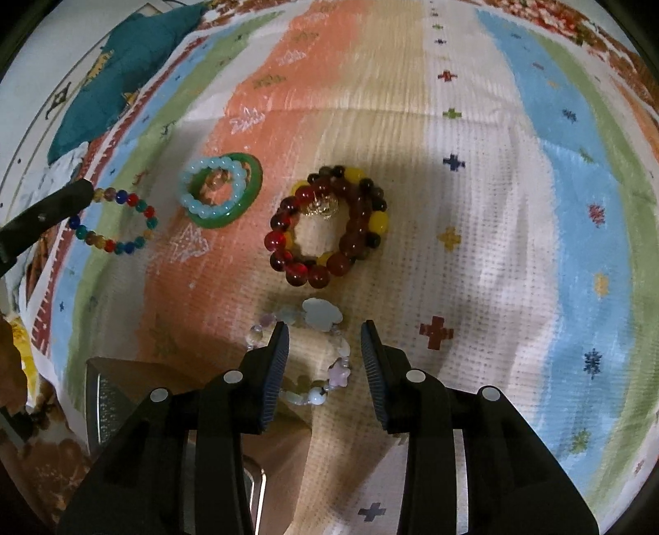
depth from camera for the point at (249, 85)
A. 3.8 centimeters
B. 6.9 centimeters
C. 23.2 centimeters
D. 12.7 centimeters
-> C
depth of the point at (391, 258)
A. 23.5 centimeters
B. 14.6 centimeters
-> B
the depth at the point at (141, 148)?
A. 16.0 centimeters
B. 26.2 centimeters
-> B
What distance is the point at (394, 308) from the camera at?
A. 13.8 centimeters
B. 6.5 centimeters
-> A
